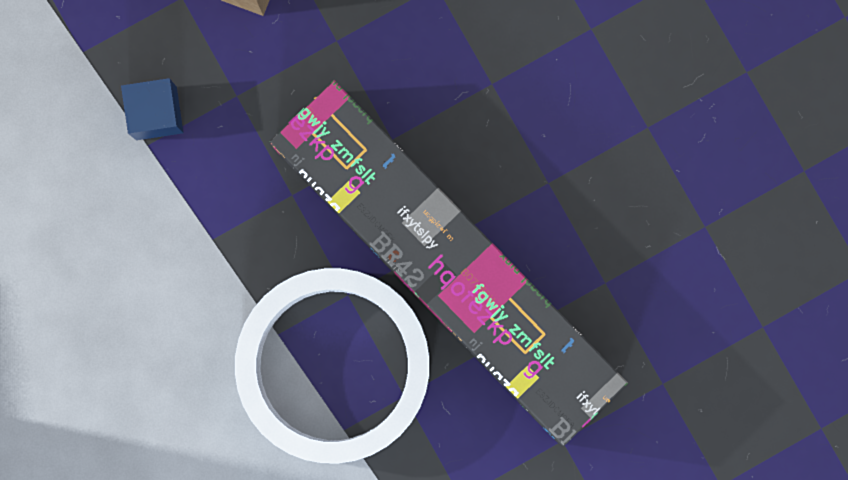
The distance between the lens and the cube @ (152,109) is 82.8 centimeters.
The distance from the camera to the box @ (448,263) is 80.9 centimeters.
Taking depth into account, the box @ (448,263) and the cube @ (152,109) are 16.9 centimeters apart.
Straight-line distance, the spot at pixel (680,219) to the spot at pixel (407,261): 14.8 centimeters.
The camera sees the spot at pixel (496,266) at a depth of 80.9 centimeters.
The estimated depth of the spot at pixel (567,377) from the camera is 80.5 centimeters.
